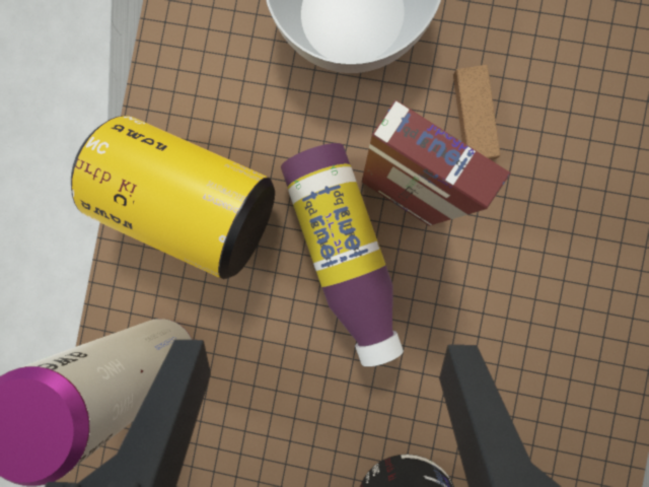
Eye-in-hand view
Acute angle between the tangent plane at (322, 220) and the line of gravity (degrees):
73 degrees
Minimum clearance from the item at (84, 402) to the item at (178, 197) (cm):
5 centimetres
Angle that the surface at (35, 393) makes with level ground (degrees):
0 degrees
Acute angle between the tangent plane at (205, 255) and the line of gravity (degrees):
50 degrees
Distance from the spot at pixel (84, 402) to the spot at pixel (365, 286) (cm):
16 centimetres
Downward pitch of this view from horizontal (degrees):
87 degrees
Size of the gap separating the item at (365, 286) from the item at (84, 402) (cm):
11 centimetres
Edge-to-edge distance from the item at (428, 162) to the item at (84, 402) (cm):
17 centimetres
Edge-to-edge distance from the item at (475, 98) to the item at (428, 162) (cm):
3 centimetres
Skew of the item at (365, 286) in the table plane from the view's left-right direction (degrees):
71 degrees
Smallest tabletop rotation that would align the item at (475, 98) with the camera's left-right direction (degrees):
83 degrees
